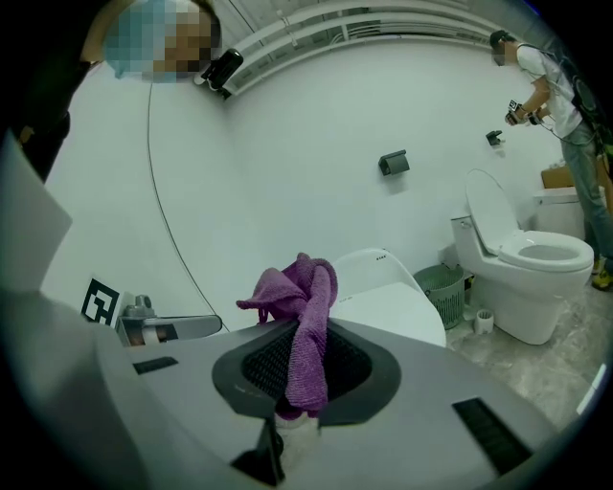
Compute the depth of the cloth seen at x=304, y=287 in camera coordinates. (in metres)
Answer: 0.110 m
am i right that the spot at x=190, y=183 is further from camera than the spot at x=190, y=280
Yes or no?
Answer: yes
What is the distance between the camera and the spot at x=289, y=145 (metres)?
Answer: 1.010 m
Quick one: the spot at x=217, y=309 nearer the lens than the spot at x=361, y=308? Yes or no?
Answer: no
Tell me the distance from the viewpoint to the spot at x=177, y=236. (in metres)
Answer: 0.542 m
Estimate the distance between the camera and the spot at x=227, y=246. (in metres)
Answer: 0.820 m
